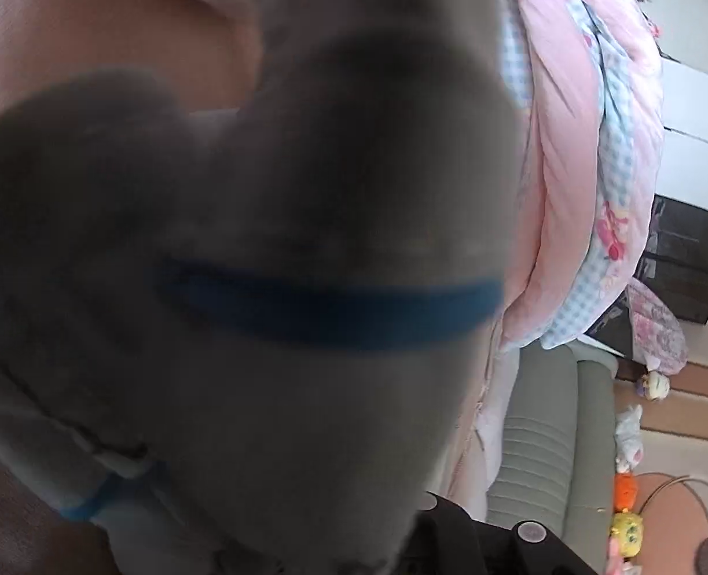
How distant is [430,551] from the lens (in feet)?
0.19

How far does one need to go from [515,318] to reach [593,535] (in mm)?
797

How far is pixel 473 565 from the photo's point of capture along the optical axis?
0.162ft

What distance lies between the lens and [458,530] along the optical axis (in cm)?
6.1

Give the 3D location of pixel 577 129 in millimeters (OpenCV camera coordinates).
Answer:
(365, -277, 472)

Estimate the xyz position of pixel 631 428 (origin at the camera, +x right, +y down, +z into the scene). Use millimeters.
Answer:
(1116, 508, 1032)

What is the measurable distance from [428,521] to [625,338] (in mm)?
2127

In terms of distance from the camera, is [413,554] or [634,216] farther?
[634,216]

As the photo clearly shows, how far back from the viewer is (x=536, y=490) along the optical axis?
886mm

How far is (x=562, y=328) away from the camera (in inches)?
29.03

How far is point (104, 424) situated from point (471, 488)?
2.747 ft

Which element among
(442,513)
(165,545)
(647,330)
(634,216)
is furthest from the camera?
(647,330)

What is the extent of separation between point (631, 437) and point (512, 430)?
551mm

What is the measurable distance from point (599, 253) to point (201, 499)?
0.78 metres

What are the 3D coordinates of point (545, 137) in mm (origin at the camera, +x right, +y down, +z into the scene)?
(321, -267, 515)

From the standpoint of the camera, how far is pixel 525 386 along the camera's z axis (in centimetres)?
123.2

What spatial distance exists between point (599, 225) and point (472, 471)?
1.986ft

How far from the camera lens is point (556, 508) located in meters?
0.83

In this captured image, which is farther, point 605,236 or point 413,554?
point 605,236

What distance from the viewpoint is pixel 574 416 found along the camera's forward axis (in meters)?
1.13

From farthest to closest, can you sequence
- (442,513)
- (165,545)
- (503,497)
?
(503,497) > (442,513) > (165,545)

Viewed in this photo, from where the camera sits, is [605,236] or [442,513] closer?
[442,513]

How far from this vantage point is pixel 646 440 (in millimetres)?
1033
